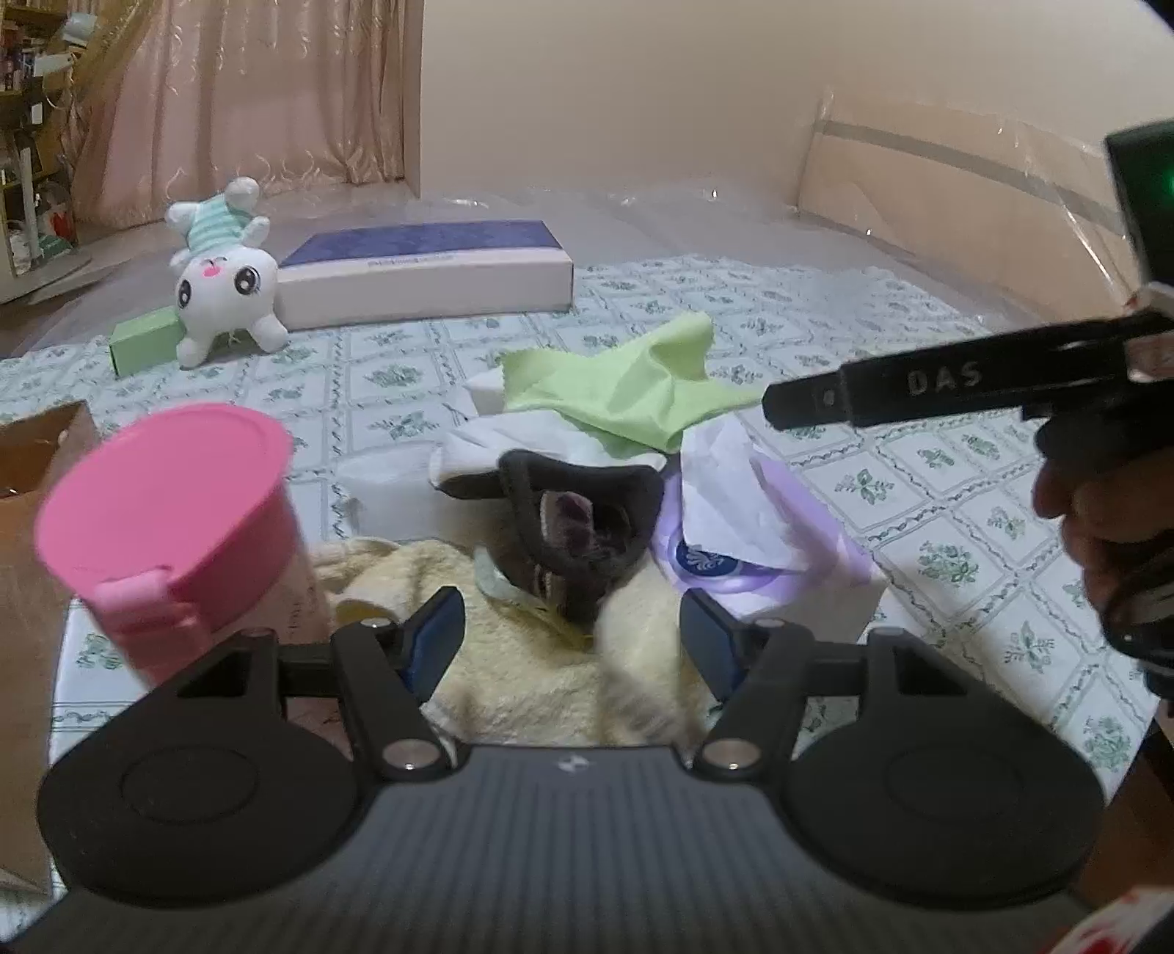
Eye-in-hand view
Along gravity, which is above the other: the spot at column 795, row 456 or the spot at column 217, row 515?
the spot at column 217, row 515

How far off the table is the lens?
8.7 in

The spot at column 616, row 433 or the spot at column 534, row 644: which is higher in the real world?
the spot at column 616, row 433

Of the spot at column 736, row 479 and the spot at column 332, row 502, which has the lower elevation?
the spot at column 332, row 502

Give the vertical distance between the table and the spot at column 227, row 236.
4.9 in

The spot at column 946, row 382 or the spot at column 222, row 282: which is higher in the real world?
the spot at column 946, row 382

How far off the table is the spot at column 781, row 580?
2.8 in

